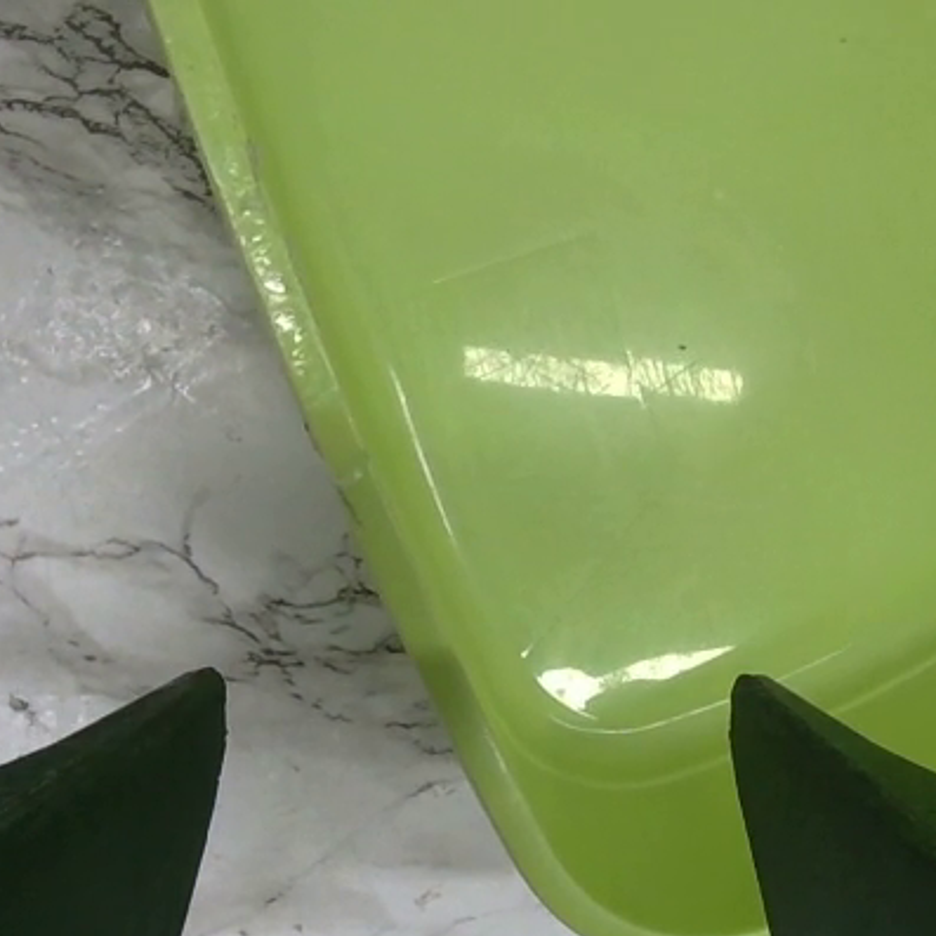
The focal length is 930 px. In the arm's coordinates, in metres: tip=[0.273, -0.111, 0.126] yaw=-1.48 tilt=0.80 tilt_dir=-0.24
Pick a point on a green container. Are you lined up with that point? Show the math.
Green container: at (805, 343)
Going straight down, the gripper lands at: (426, 653)
Offset right in the picture: about 0.138 m
Offset up in the picture: about 0.075 m
Picture right, in the arm's axes = (cos(yaw), sin(yaw)) = (cos(-1.48), sin(-1.48)) = (0.091, -0.996)
Picture up, in the arm's axes = (-sin(yaw), cos(yaw)) = (0.996, 0.091)
Move = offset right * picture right + offset up * picture up = 0.138 * (0.091, -0.996) + 0.075 * (0.996, 0.091) = (0.087, -0.131) m
New position = tip + move = (0.273, -0.111) + (0.087, -0.131) = (0.360, -0.242) m
Length of the move = sqrt(0.087^2 + (-0.131)^2) = 0.157 m
Lined up (within 0.02 m)? 0.157 >= 0.02, so no
